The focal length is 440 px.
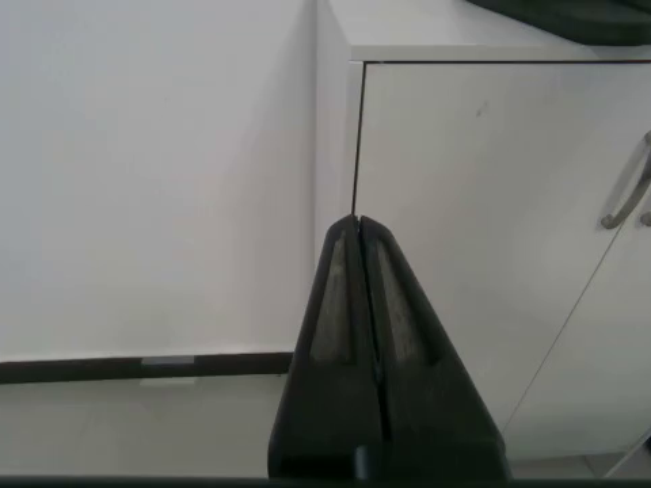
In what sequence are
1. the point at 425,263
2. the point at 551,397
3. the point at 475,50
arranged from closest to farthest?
the point at 475,50
the point at 425,263
the point at 551,397

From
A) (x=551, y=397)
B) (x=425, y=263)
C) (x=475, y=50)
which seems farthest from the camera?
(x=551, y=397)

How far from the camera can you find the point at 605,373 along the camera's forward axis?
484 mm

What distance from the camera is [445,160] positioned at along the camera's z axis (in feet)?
0.94

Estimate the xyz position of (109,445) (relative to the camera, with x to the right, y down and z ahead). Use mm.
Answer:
(-275, 256, 555)

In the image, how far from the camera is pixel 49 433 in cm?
56.5

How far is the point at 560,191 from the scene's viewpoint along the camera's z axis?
0.31 metres

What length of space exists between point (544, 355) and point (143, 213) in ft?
1.64

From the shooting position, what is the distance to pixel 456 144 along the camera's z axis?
27.8 cm

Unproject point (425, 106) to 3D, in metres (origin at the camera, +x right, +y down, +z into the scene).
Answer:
(0.058, -0.081, 0.261)

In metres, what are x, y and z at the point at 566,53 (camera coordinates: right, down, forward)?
(0.134, -0.106, 0.247)

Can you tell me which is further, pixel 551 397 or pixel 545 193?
pixel 551 397

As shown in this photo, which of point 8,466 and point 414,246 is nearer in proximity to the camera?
point 414,246

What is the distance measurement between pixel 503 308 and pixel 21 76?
1.735 ft

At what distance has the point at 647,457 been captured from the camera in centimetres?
58.1

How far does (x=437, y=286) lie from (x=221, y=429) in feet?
1.22

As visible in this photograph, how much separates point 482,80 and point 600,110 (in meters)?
0.08

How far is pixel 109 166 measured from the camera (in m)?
0.53

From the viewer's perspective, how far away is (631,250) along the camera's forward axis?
357mm

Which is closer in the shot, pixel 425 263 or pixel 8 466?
pixel 425 263

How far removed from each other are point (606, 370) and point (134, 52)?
60.4 cm

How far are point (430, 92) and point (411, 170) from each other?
5.0cm

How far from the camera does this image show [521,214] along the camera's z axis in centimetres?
31.9
